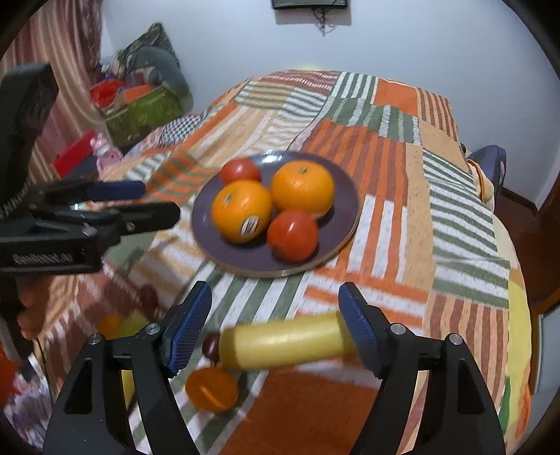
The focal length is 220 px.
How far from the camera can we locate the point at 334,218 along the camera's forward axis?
0.732 ft

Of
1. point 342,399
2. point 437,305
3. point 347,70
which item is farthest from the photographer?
point 347,70

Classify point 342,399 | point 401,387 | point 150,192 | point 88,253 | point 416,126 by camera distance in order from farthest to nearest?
1. point 416,126
2. point 150,192
3. point 342,399
4. point 88,253
5. point 401,387

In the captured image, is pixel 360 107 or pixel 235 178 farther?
pixel 360 107

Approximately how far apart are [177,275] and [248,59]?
4.512 ft

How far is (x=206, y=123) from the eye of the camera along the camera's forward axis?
1.203 ft

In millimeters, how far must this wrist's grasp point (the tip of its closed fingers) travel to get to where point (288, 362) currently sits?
52

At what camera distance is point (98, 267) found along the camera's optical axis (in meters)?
0.07

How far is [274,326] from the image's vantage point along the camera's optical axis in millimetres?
141

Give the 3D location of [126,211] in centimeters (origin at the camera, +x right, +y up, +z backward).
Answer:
(-8.4, 1.2, -10.3)

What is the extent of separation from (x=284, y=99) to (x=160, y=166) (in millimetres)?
294

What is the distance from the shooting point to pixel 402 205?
22.7 centimetres

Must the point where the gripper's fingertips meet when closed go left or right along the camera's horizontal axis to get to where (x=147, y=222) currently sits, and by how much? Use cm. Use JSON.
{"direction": "left", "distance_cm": 7.5}

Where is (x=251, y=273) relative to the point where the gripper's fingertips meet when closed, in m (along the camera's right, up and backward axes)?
(-0.021, -0.001, -0.061)

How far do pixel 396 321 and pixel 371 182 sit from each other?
177mm

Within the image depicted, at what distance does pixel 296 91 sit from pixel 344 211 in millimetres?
362

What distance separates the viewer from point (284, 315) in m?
0.17

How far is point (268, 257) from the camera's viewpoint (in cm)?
20.7

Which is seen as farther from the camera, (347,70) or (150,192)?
(347,70)

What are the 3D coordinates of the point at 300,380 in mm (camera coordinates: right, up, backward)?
(20, -109, -131)

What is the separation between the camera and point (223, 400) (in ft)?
0.35

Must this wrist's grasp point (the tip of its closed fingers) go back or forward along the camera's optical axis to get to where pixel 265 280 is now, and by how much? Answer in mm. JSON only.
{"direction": "forward", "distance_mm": 63}

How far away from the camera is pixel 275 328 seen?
0.455 feet

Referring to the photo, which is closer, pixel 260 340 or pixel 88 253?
pixel 88 253

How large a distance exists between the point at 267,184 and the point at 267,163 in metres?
0.04

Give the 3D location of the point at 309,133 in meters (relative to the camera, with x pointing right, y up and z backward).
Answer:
(0.062, 0.169, -0.342)

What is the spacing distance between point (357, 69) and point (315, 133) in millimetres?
991
